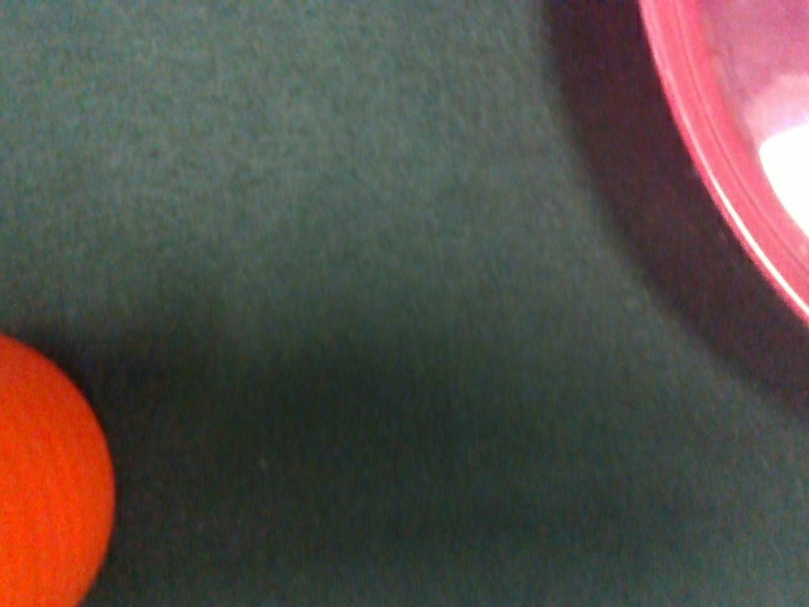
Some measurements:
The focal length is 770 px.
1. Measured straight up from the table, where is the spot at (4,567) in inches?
1.6
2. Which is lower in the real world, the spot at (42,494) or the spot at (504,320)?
spot at (504,320)
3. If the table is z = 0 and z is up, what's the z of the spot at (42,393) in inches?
0.8
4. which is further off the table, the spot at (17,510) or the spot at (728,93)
spot at (17,510)
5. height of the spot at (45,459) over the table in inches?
1.1
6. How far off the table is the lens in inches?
5.4
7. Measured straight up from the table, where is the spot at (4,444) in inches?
1.4
